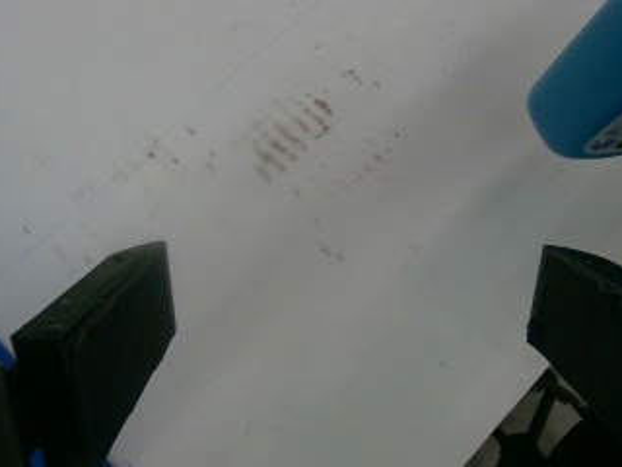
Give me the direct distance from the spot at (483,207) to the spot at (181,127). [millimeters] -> Approximately 222 mm.
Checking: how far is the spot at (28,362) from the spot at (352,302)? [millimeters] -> Approximately 237 mm.
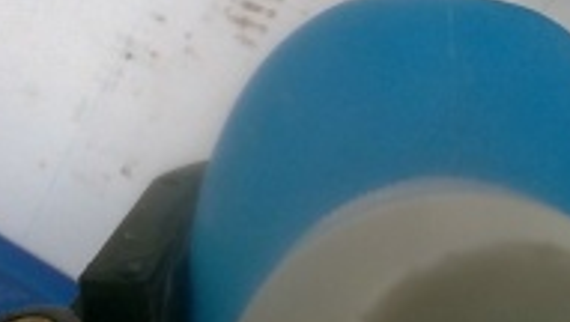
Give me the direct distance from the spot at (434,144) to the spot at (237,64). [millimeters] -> Approximately 364 mm.
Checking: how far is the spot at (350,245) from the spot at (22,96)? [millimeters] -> Approximately 434 mm.
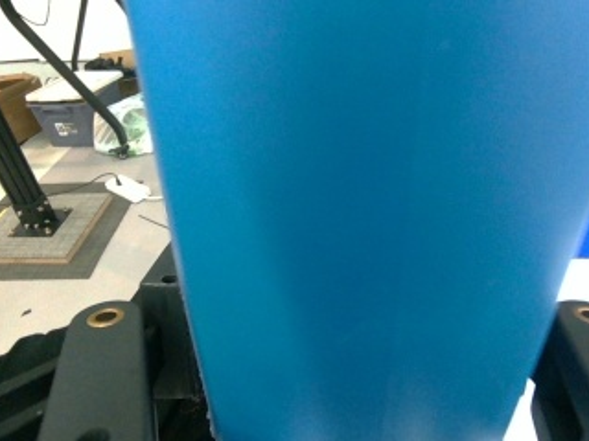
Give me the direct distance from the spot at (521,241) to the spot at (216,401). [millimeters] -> Approximately 55 mm.
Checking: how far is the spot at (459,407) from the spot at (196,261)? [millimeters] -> Approximately 52 mm.
